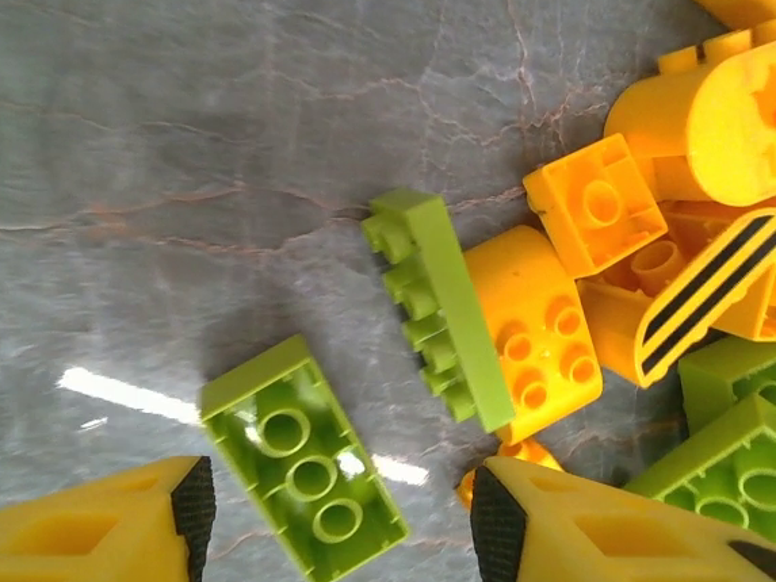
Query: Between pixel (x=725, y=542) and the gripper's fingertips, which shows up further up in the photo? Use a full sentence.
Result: The gripper's fingertips are further up in the photo.
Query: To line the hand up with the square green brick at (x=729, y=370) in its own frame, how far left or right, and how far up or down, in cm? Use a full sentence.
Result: It's 12.3 cm to the right and 2.6 cm down in the gripper's frame.
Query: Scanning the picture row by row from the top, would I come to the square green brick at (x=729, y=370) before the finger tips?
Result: Yes.
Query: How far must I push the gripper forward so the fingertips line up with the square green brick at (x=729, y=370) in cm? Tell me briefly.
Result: About 7.2 cm, forward only.
